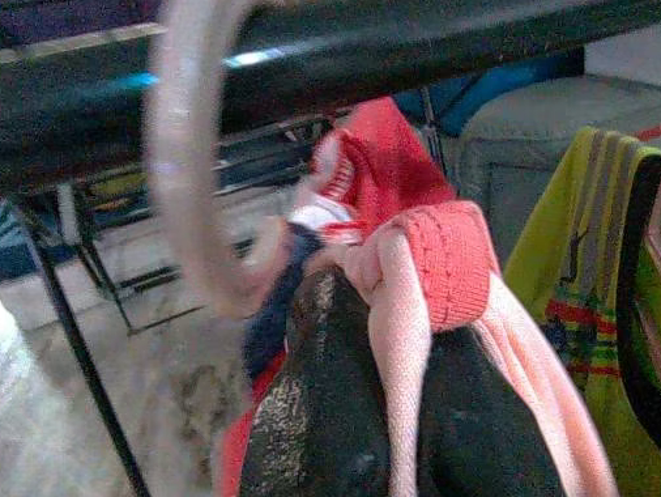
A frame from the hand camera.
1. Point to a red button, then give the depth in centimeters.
This image doesn't seem to have a red button in it.
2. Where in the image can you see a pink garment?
(439, 253)
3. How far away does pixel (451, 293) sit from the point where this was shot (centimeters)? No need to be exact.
Pixel (451, 293) sits about 6 centimetres away.
